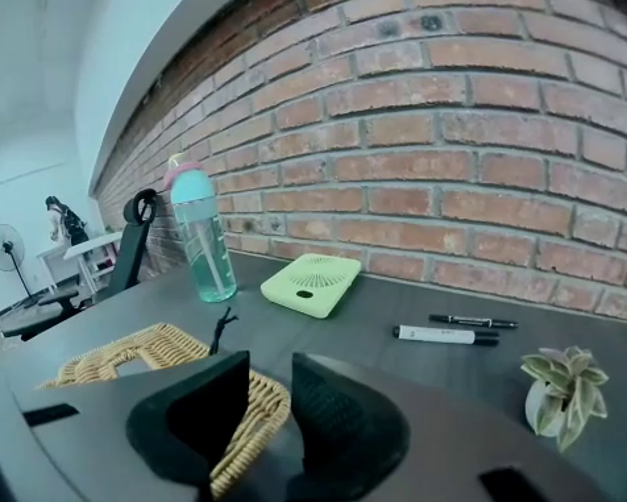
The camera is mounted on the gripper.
What is the true 3D distance from the point at (160,289) to the point at (156,373)?
Measured point to point, the point at (160,289) and the point at (156,373) are 0.462 m apart.
the depth at the point at (199,206)?
The scene depth at the point at (199,206) is 0.286 m.
Can you measure the point at (113,174) to the point at (199,206)?
A string stretched from the point at (113,174) to the point at (199,206) would measure 1.806 m.
Camera distance of the point at (347,314)?
The point at (347,314) appears at a camera distance of 0.306 m.
Depth to the point at (156,373), please.
From where the picture was taken, the point at (156,373) is about 0.055 m away.
Let me know the depth of the point at (422,314).
The z-distance from the camera to the point at (422,314) is 0.292 m.
Can you tell if the point at (113,174) is more than 0.5 m away from the camera?
yes
